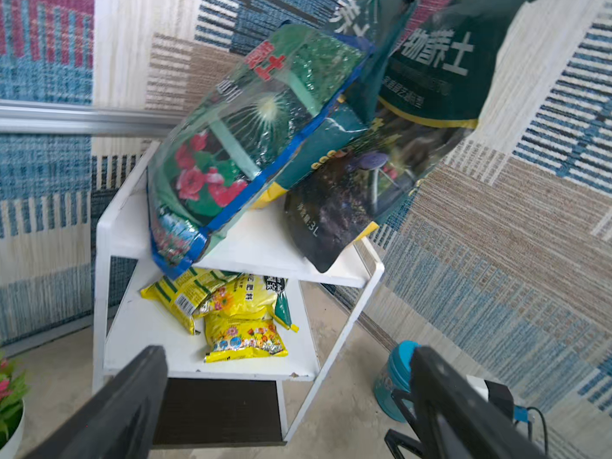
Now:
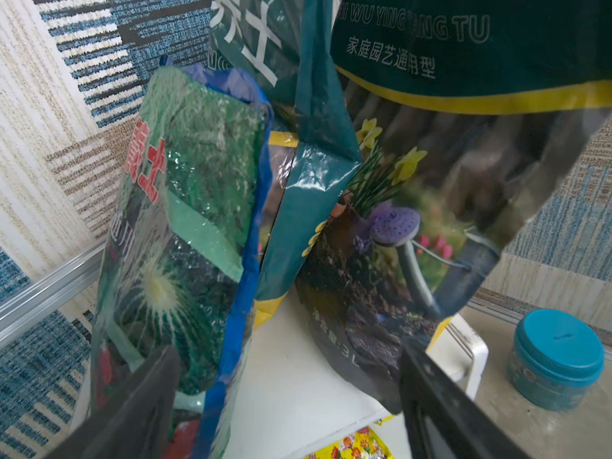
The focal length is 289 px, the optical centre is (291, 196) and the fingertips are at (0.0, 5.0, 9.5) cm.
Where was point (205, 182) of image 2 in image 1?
[313, 76]
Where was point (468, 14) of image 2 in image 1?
[445, 81]
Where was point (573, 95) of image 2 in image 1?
[465, 123]
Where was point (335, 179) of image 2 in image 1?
[351, 130]
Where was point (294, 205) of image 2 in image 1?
[326, 127]
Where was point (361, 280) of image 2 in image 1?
[342, 185]
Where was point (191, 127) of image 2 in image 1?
[317, 51]
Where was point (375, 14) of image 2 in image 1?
[404, 70]
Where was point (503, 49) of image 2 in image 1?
[451, 100]
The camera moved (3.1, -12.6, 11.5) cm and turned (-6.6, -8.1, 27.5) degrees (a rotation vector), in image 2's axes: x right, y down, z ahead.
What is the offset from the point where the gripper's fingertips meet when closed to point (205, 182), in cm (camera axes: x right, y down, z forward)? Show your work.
Match in image 1: (313, 76)
Lens distortion: small, but non-square pixels can throw off triangulation
Estimated depth ≈ 11.7 cm
Right of the camera = (x - centre x) · depth / focal length = (205 - 291) · 11.7 / 289 = -3.5 cm
Down from the camera = (y - centre y) · depth / focal length = (182 - 196) · 11.7 / 289 = -0.6 cm
From the fingertips = (right, down, depth) - fingertips = (-3.5, -0.6, 11.7) - (0.0, 5.0, 9.5) = (-3.5, -5.6, 2.2) cm
Is that point where the fingertips would close? no
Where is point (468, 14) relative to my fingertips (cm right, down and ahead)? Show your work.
Match in image 1: (445, 81)
Lens distortion: small
With the camera's turn undone = (445, 81) rotated by (6.6, 8.1, -27.5) degrees = (421, -49)
Parallax in y = -49 - 14 = -63 px
Pixels from centre = -49 - 196 = -245 px
Depth = (focal length · move down - pixels from centre · move ahead) / parallax = (289 · (-12.6) - (-245) · 11.5) / (-63) = (-3641.4 - (-2817.5)) / (-63) = -823.9 / (-63) = 13.1 cm
Right of the camera ≈ 8.2 cm
Down from the camera ≈ -7.8 cm
From the fingertips = (right, down, depth) - fingertips = (8.2, -7.8, 13.1) - (0.0, 5.0, 9.5) = (8.2, -12.8, 3.6) cm
Is that point where the fingertips would close? no
